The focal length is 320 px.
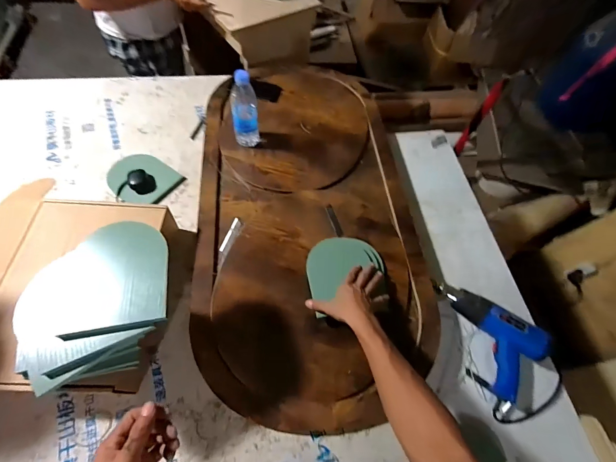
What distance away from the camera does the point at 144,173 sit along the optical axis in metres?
0.870

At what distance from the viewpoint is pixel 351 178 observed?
3.055 ft

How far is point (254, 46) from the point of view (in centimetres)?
115.7

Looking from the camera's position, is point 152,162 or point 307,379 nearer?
point 307,379

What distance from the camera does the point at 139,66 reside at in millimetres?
1270

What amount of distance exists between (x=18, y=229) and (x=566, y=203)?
233.4 centimetres

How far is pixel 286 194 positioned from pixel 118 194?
44.4cm

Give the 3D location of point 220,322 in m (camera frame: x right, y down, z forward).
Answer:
(-0.190, 0.199, 0.691)

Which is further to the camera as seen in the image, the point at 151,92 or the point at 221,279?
the point at 151,92

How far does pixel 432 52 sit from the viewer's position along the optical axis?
233.8cm

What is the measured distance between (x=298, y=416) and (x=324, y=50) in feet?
8.625

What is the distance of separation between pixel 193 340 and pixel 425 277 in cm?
55.0

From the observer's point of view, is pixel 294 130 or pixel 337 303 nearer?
pixel 337 303

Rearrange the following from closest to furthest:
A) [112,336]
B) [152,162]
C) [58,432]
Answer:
[112,336] < [58,432] < [152,162]

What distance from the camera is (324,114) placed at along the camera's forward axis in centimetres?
104.8

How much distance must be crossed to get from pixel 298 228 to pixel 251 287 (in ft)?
0.629

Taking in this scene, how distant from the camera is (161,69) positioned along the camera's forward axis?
125.8cm

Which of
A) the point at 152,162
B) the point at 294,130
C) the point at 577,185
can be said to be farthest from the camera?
the point at 577,185

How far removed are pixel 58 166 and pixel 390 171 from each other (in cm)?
94.9

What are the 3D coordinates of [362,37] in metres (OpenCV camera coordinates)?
(0.422, -1.503, 2.472)

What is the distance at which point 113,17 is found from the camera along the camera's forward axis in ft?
3.524

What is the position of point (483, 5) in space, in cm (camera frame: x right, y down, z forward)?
(109.9, -141.0, 199.5)

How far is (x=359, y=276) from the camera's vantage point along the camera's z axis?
2.289 ft
